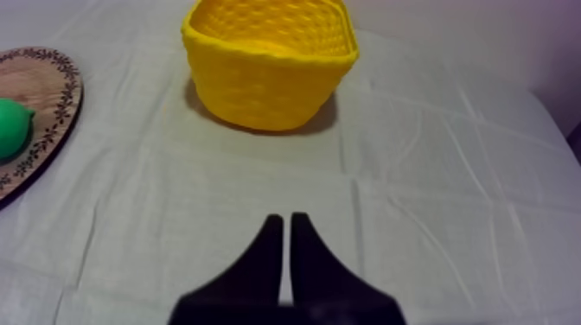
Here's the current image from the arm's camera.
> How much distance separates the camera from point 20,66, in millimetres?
341
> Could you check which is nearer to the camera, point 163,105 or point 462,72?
point 163,105
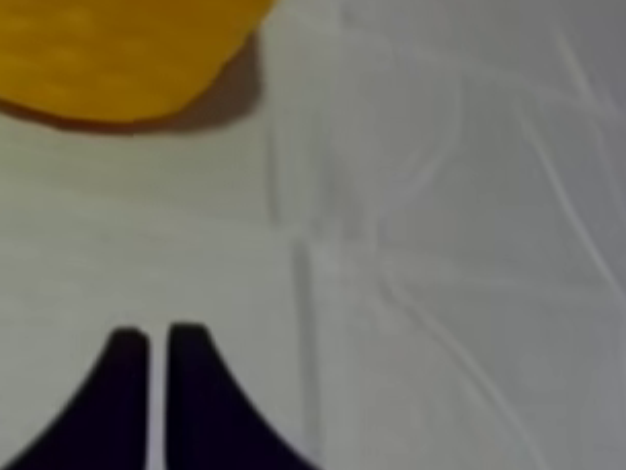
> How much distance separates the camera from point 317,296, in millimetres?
343
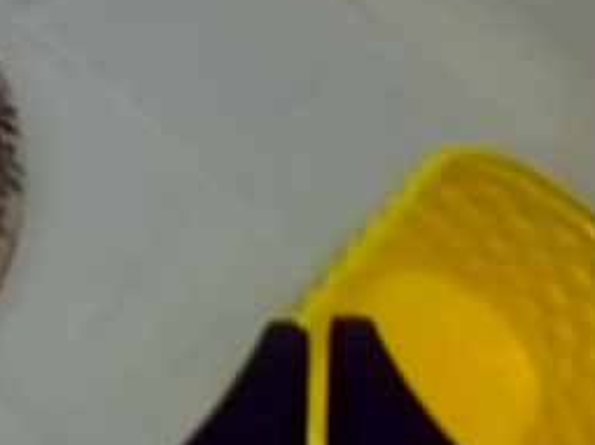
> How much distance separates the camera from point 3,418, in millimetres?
411
